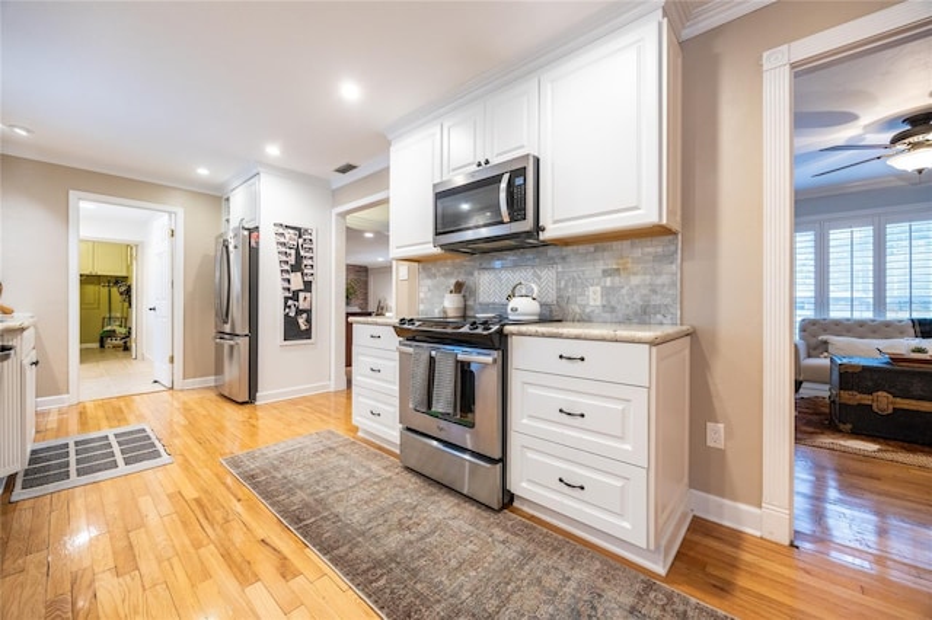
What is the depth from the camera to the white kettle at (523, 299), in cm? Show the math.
Opposite edges: (523, 281), (523, 320)
True span across the line of sight ≈ 23.2 cm
Span in pixels = 320 − 281 = 39 px
Focal length ≈ 370 px
Depth = focal length × true span / span in pixels = 370 × 23.2 / 39 = 220.1 cm
